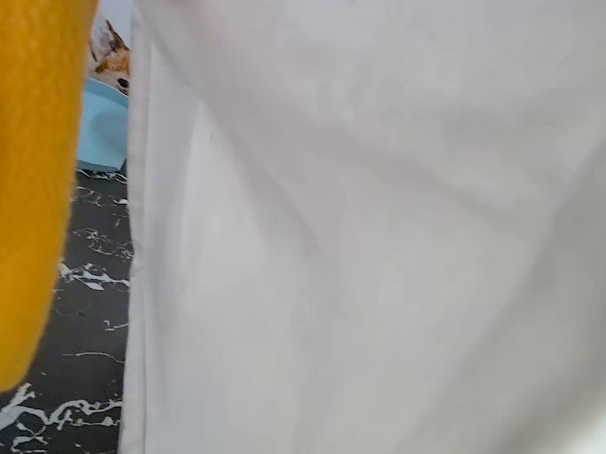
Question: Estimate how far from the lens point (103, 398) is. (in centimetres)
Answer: Around 33 centimetres

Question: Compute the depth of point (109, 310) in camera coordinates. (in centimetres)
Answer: Around 38 centimetres

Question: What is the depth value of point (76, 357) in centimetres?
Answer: Around 34 centimetres

